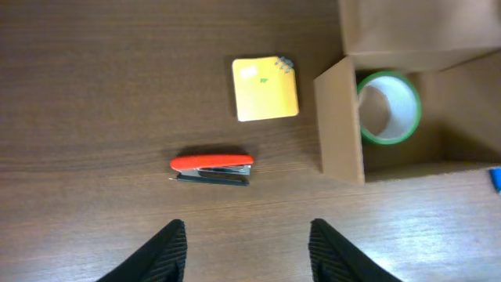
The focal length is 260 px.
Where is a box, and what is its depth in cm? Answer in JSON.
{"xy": [430, 39], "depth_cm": 26.3}
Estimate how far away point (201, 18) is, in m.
0.34
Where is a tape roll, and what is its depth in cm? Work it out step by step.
Location: (385, 84)
Opposite edges: (386, 71), (393, 143)
Apparent span = √((393 − 386)² + (143 − 71)²) = 72 px
Physical span ≈ 8.8 cm
Distance from the camera = focal length × physical span / apparent span = 260 × 8.8 / 72 = 31.8 cm
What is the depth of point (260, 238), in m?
0.35
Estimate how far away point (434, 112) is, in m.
0.37
